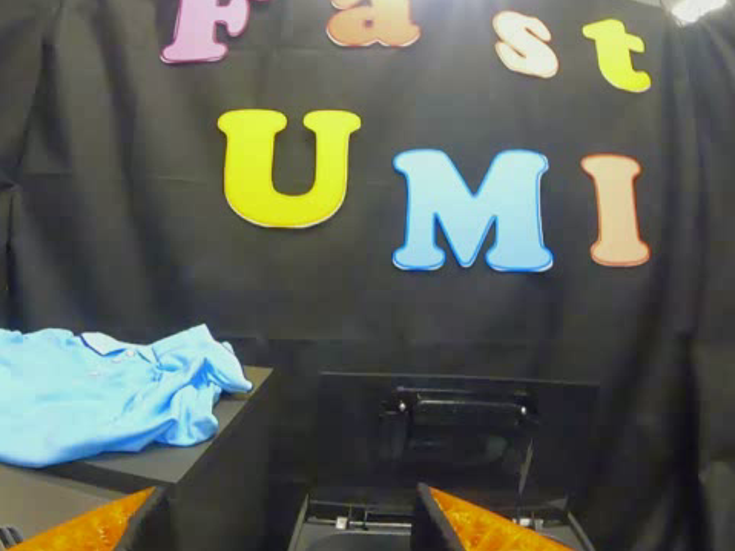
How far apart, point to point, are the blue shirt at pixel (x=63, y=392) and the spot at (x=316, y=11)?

119.6 cm.

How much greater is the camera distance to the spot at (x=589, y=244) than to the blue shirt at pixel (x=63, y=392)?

73.0 cm.

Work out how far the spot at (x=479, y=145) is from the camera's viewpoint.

111.9 cm.

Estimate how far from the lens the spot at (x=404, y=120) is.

113.0 cm.

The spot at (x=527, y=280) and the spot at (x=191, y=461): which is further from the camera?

The spot at (x=527, y=280).

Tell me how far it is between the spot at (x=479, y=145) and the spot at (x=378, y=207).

29.6 cm.

